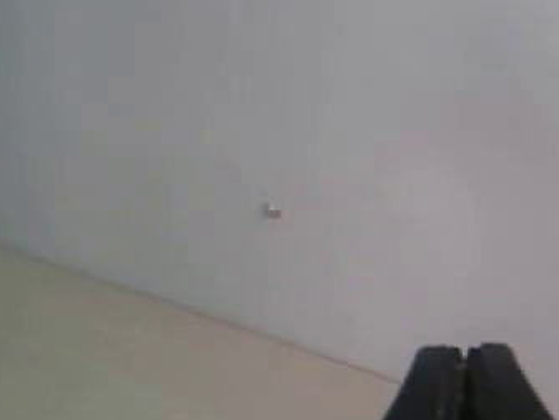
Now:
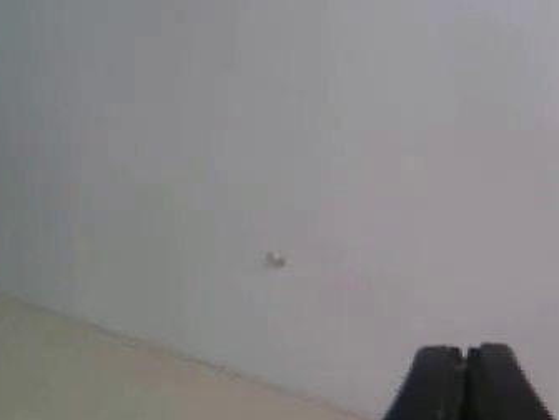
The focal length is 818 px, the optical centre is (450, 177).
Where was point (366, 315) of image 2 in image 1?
[362, 264]
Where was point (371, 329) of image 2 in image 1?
[366, 278]
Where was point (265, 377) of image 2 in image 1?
[258, 324]
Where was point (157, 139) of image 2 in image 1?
[148, 80]
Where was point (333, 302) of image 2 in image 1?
[328, 250]
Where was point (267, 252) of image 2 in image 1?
[261, 203]
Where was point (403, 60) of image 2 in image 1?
[403, 3]
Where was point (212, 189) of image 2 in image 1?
[204, 133]
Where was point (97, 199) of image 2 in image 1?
[87, 141]
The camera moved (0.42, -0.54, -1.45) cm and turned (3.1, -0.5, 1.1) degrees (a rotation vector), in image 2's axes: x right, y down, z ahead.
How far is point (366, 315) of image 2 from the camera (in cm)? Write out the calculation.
Match in image 1: (362, 264)
Lens distortion: small
Corrected for the turn = (362, 264) rotated by (-3.1, 0.5, -1.1) degrees = (371, 311)
Shift in x = 371 − 366 = 5 px, too small to triangulate
Estimated depth ≈ 71.4 cm
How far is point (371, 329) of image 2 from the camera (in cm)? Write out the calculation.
Match in image 1: (366, 278)
Lens distortion: small
Corrected for the turn = (366, 278) rotated by (-3.1, 0.5, -1.1) degrees = (375, 325)
Shift in x = 375 − 371 = 4 px, too small to triangulate
Estimated depth ≈ 71.5 cm
